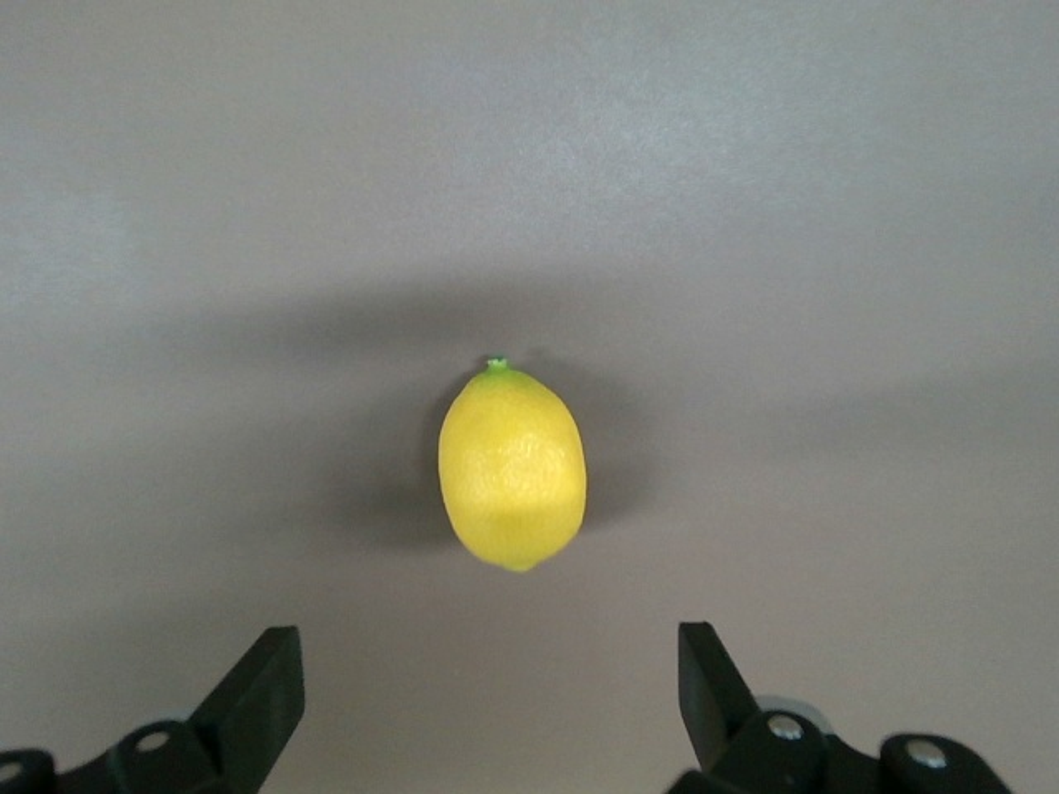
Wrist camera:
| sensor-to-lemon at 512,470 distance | 0.254 m. |
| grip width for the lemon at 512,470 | 0.073 m. |
